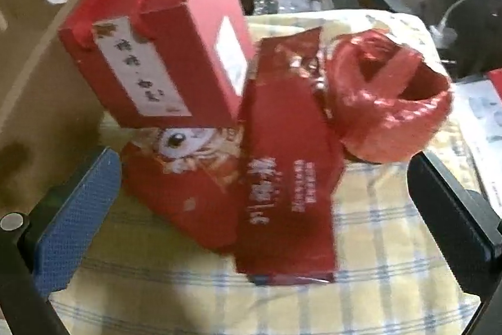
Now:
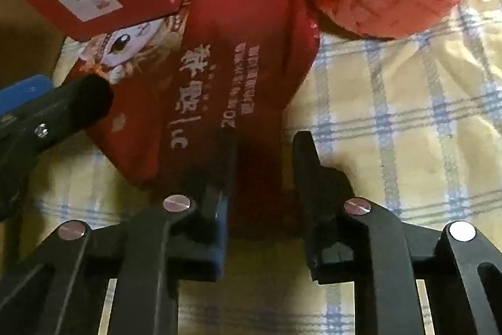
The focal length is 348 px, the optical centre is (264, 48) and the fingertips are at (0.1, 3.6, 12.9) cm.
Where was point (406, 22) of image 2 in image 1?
[396, 156]
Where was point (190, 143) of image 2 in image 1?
[270, 221]
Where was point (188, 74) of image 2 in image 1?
[258, 176]
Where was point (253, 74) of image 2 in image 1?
[312, 180]
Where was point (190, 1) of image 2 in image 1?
[245, 120]
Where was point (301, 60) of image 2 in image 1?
[336, 173]
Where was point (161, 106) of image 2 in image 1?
[231, 195]
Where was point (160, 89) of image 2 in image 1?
[225, 183]
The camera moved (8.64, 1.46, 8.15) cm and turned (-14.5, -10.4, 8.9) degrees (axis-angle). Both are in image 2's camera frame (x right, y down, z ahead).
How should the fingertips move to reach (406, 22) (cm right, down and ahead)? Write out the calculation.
Same point in image 1: (396, 156)
Lens distortion: too large to triangulate
Depth ≈ 15.0 cm
Right of the camera ≈ 6.5 cm
Down from the camera ≈ -1.2 cm
Offset = (right, down, depth) - fingertips = (6.5, -1.2, 15.0) - (0.1, 3.6, 12.9) = (6.4, -4.8, 2.1) cm
Between the fingers? no
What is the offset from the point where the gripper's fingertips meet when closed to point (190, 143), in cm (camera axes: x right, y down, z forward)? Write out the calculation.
Same point in image 1: (270, 221)
Lens distortion: noticeable, but triangulation still works here
Without the rotation = (270, 221) rotated by (14.5, 10.4, -8.9) degrees = (350, 117)
Shift in x = 350 - 190 = 160 px
Pixels from centre = 350 - 264 = 86 px
Depth = (focal length · move right - pixels from centre · move ahead) / shift = (348 · 8.64 - 86 · 8.15) / 160 = (3006.72 - 700.9) / 160 = 2305.82 / 160 = 14.4 cm
Right of the camera ≈ -3.2 cm
Down from the camera ≈ 4.1 cm
Offset = (right, down, depth) - fingertips = (-3.2, 4.1, 14.4) - (0.1, 3.6, 12.9) = (-3.3, 0.5, 1.5) cm
Between the fingers? maybe
